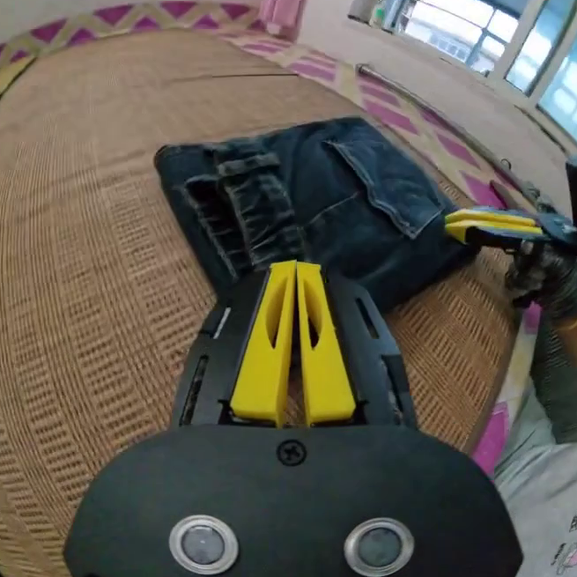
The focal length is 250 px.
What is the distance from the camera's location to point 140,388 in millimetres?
148

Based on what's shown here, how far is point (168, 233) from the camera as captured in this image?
0.699 feet

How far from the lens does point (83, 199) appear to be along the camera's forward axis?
20.9 cm

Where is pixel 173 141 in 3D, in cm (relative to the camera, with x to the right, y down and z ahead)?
(-16.6, -20.1, 29.0)

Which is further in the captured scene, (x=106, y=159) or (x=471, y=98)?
(x=471, y=98)

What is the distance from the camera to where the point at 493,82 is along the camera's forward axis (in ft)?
2.21

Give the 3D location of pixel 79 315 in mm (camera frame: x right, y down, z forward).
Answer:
(-164, 26, 157)

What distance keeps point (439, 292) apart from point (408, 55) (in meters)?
1.42

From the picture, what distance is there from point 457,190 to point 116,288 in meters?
0.64

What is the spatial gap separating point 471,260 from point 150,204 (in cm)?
42.8

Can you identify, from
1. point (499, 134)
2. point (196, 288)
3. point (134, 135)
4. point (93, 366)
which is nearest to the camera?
point (93, 366)

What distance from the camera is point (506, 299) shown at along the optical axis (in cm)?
29.5

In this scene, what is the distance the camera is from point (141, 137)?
0.28 metres

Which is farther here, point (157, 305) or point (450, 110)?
point (450, 110)

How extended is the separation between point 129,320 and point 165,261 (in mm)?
59

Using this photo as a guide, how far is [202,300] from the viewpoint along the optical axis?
0.19 meters

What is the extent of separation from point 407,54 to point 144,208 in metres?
1.51

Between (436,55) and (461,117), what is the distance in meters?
0.36

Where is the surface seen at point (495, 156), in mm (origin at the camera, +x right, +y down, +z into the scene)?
(987, -605, 817)

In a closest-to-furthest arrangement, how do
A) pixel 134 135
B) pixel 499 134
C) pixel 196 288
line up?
pixel 196 288
pixel 134 135
pixel 499 134

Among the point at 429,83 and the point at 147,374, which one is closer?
the point at 147,374

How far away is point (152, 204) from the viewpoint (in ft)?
0.74

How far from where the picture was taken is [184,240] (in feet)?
0.70
